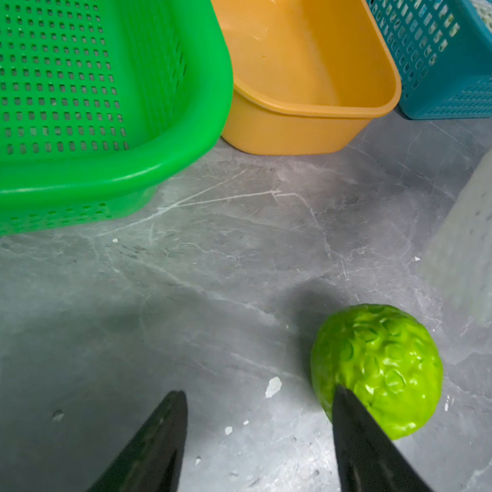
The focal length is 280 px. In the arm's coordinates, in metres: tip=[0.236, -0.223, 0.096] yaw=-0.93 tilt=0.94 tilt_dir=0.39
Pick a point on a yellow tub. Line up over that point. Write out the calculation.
Yellow tub: at (317, 80)
Spot straight below the gripper: (222, 394)
Error right in the image ≈ 0.084 m
Error up in the image ≈ 0.280 m
Image right, in the arm's axes = (cos(yaw), sin(yaw)) = (cos(-0.93), sin(-0.93)) = (0.598, -0.802)
Image up, in the arm's axes = (-sin(yaw), cos(yaw)) = (0.802, 0.598)
Move = error right × image right + error up × image up = 0.084 × (0.598, -0.802) + 0.280 × (0.802, 0.598) = (0.275, 0.100) m
Target = tip + move = (0.236, -0.223) + (0.275, 0.100) = (0.511, -0.123) m
Distance to move = √(0.275² + 0.100²) = 0.293 m
Lined up to begin with (within 0.02 m)? 0.293 ≥ 0.02, so no
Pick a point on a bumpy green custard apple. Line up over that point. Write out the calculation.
Bumpy green custard apple: at (375, 352)
Spot straight below the gripper: (222, 394)
Error right in the image ≈ 0.067 m
Error up in the image ≈ 0.019 m
Image right, in the arm's axes = (cos(yaw), sin(yaw)) = (cos(-0.93), sin(-0.93)) = (0.598, -0.802)
Image up, in the arm's axes = (-sin(yaw), cos(yaw)) = (0.802, 0.598)
Move = error right × image right + error up × image up = 0.067 × (0.598, -0.802) + 0.019 × (0.802, 0.598) = (0.055, -0.042) m
Target = tip + move = (0.236, -0.223) + (0.055, -0.042) = (0.291, -0.265) m
Distance to move = √(0.055² + (-0.042)²) = 0.069 m
Lined up to begin with (within 0.02 m)? 0.069 ≥ 0.02, so no
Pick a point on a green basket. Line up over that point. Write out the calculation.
Green basket: at (53, 105)
Spot straight below the gripper: (222, 394)
Error right in the image ≈ -0.130 m
Error up in the image ≈ 0.173 m
Image right, in the arm's axes = (cos(yaw), sin(yaw)) = (cos(-0.93), sin(-0.93)) = (0.598, -0.802)
Image up, in the arm's axes = (-sin(yaw), cos(yaw)) = (0.802, 0.598)
Move = error right × image right + error up × image up = -0.130 × (0.598, -0.802) + 0.173 × (0.802, 0.598) = (0.061, 0.208) m
Target = tip + move = (0.236, -0.223) + (0.061, 0.208) = (0.297, -0.015) m
Distance to move = √(0.061² + 0.208²) = 0.217 m
Lined up to begin with (within 0.02 m)? 0.217 ≥ 0.02, so no
